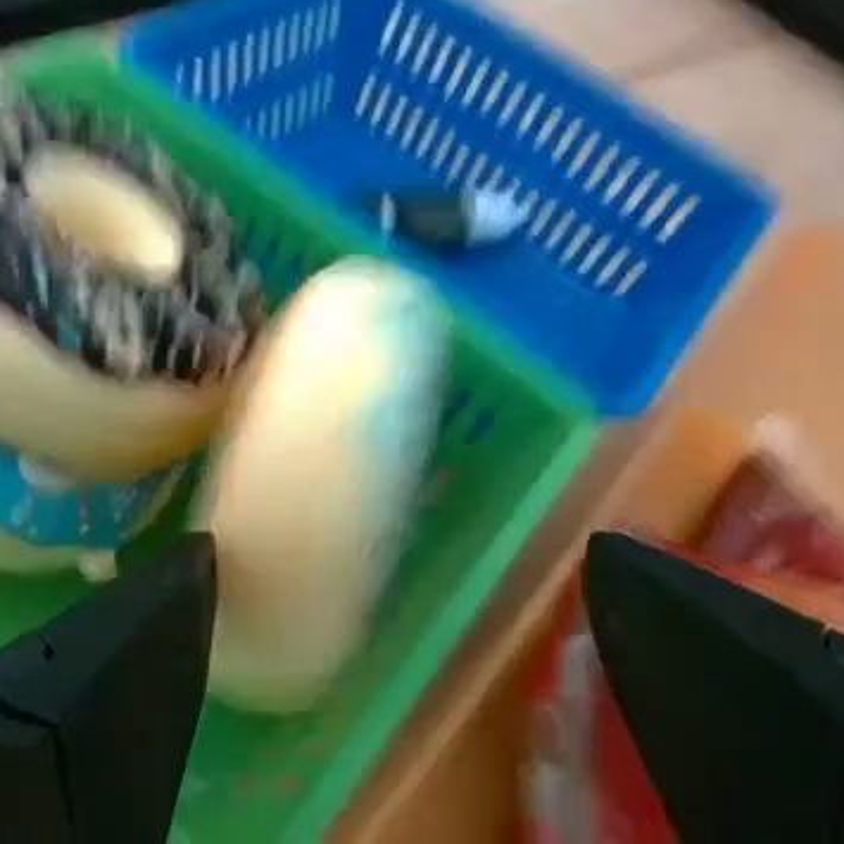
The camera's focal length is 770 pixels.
(1) If the image were flipped vertically, which would be further left, the pale doughnut at pixel x=312, y=476 or the chocolate-sprinkled doughnut at pixel x=51, y=262?
A. the chocolate-sprinkled doughnut
B. the pale doughnut
Solution: A
(2) Dragging a cursor across the photo from the right edge to the left edge, which would it pass first, the pale doughnut at pixel x=312, y=476 or the chocolate-sprinkled doughnut at pixel x=51, y=262?
A. the pale doughnut
B. the chocolate-sprinkled doughnut
Solution: A
(3) Suppose the gripper picks items starting from the bottom of the frame and working up. Which of the pale doughnut at pixel x=312, y=476 or the chocolate-sprinkled doughnut at pixel x=51, y=262 does it pick first?
A. the chocolate-sprinkled doughnut
B. the pale doughnut
Solution: B
